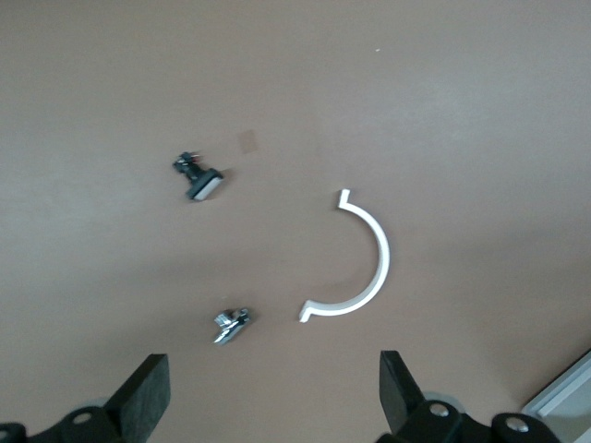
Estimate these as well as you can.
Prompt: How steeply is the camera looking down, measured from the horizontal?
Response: 85°

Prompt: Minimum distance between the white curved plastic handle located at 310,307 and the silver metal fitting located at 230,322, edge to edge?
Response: 0.071 meters

